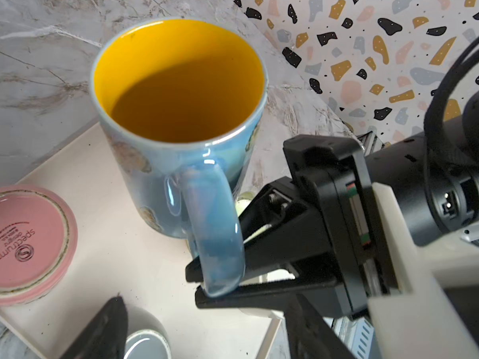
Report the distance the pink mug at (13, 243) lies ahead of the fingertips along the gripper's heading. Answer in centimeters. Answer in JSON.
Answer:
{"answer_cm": 9.9}
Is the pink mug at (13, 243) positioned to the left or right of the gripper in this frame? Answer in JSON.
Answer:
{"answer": "left"}
